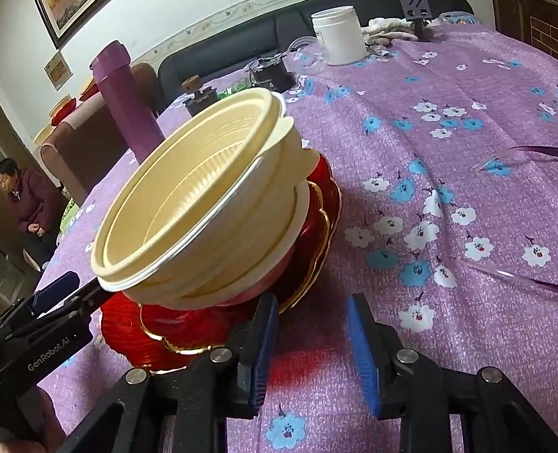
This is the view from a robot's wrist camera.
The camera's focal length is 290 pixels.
How far is pixel column 167, row 408 away from pixel column 393, row 313 in inches? -> roughly 5.1 inches
If you stretched a string from pixel column 538, row 260 straight to pixel column 371, row 171, how long would it be in inches? -> roughly 6.2 inches
Checking: how far is pixel column 362, row 236 from pixel column 387, row 333 in inches? -> roughly 4.5 inches
Can you see whether pixel column 538, row 260 or pixel column 186, row 127 is farther from the camera? -> pixel column 186, row 127
